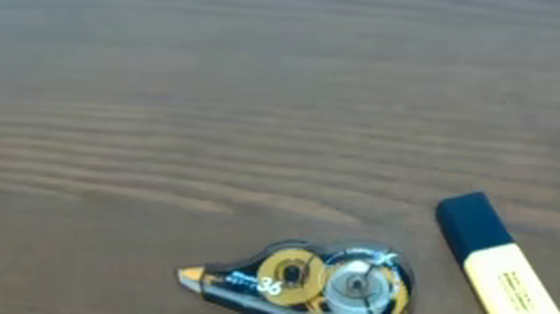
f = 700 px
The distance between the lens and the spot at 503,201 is 326 millimetres.
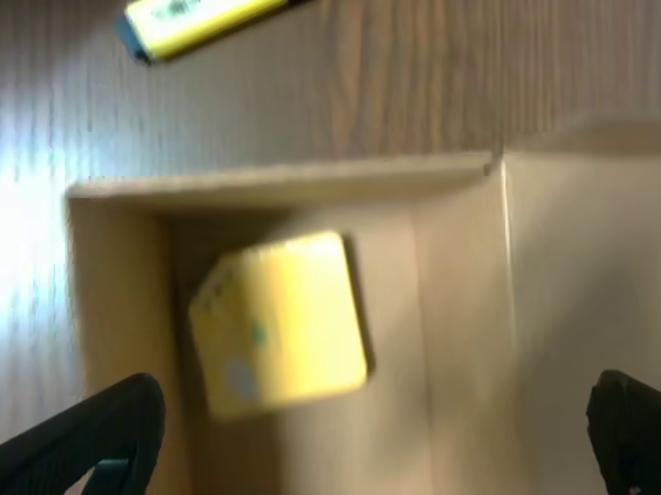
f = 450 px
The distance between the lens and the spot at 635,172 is 158 millimetres.
